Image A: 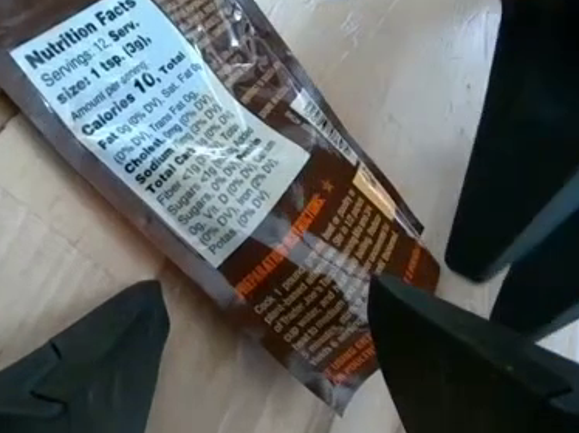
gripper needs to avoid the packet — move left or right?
Right

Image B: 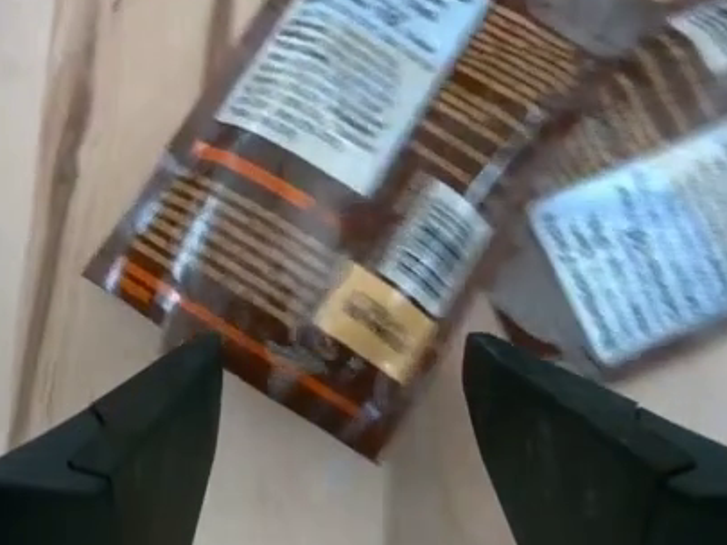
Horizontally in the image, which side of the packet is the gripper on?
Left

